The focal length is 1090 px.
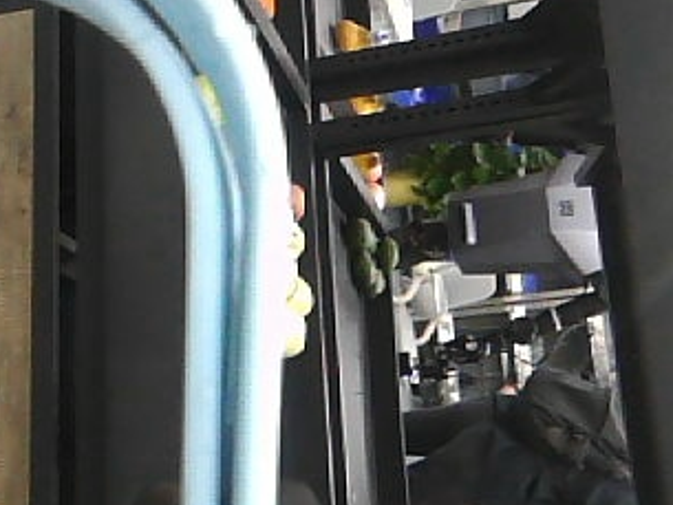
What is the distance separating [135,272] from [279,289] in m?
1.152

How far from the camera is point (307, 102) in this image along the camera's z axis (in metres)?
2.001

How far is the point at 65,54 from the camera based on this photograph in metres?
1.369

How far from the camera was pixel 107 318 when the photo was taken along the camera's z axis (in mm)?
1241

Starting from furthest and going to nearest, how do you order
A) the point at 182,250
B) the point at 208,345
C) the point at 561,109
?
the point at 561,109, the point at 182,250, the point at 208,345

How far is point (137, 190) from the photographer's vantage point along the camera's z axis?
126.0 cm

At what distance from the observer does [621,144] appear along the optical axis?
148.3 centimetres

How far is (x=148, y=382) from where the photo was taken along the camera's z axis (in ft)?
3.948

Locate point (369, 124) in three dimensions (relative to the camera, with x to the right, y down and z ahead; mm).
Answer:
(57, -228, 1963)

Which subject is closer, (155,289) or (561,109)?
(155,289)

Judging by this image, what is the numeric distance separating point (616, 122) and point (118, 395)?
0.750m

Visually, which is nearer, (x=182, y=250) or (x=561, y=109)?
(x=182, y=250)

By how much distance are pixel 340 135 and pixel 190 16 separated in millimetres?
1882

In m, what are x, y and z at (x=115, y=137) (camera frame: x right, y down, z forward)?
(-0.263, -0.138, 1.288)

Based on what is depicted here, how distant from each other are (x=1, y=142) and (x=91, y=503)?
46.9cm

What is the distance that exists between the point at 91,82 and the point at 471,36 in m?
0.859

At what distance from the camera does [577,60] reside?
187.0 centimetres

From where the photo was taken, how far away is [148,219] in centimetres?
124.4

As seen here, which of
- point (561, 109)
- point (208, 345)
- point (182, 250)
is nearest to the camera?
point (208, 345)

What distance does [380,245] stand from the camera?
2678 millimetres

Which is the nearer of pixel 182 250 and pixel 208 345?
pixel 208 345

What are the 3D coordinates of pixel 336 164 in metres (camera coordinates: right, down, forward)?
(-0.001, -0.179, 2.223)

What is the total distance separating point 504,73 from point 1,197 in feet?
3.350
